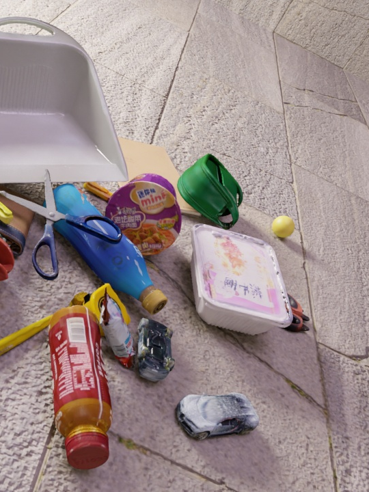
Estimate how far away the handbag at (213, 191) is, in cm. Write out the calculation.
Edge pixels: (184, 170), (236, 222)
Physical span ≈ 12.8 cm
Apparent span = sqrt((236 - 184)^2 + (222 - 170)^2) = 74 px
Focal length ≈ 630 px
Depth = focal length * physical span / apparent span = 630 * 12.8 / 74 = 109.0 cm
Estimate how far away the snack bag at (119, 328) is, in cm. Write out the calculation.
Edge pixels: (102, 299), (131, 367)
Physical span ≈ 8.4 cm
Apparent span = sqrt((131 - 102)^2 + (367 - 299)^2) = 74 px
Depth = focal length * physical span / apparent span = 630 * 8.4 / 74 = 71.5 cm
